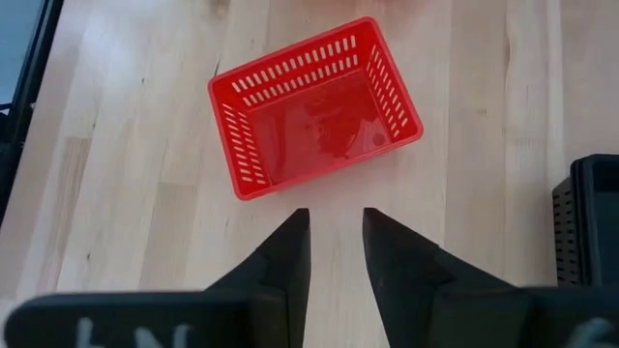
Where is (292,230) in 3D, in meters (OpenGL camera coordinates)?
(-0.004, -0.015, -0.087)

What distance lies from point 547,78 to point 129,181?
1.374 feet

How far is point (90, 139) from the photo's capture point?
0.356 m

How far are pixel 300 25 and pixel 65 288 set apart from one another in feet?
1.217

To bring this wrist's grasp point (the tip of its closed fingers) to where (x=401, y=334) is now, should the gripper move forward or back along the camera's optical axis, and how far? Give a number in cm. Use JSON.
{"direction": "back", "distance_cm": 3.5}

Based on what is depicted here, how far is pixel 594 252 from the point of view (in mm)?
195

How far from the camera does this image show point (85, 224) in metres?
0.335

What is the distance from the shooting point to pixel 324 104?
305 mm

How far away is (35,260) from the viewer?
1.107 feet

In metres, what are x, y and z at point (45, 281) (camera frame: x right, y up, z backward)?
(-0.278, -0.114, -0.330)

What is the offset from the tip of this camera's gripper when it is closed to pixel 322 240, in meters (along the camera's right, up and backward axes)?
(0.002, -0.041, -0.176)

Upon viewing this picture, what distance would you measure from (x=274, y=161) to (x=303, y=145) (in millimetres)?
32

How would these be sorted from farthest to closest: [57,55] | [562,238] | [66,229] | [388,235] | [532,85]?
[57,55] > [66,229] > [532,85] > [562,238] > [388,235]

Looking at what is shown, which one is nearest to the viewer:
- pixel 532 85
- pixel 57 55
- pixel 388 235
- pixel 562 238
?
pixel 388 235

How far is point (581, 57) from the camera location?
0.902 feet

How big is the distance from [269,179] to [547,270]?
24.4 centimetres

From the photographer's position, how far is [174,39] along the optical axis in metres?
0.364

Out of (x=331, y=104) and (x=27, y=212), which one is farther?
(x=27, y=212)

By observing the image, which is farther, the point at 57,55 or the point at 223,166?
the point at 57,55

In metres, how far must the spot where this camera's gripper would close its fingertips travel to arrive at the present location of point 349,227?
0.178

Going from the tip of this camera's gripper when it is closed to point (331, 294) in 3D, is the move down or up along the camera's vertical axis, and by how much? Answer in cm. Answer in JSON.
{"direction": "down", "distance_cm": 8.6}

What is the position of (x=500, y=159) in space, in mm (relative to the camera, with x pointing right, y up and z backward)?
(166, 12, -270)

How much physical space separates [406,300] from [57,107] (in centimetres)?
45.6

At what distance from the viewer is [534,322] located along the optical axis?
3.6 centimetres

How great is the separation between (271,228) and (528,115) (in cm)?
25.1

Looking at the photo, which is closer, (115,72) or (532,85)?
(532,85)

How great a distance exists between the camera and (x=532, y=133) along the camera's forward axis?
270mm
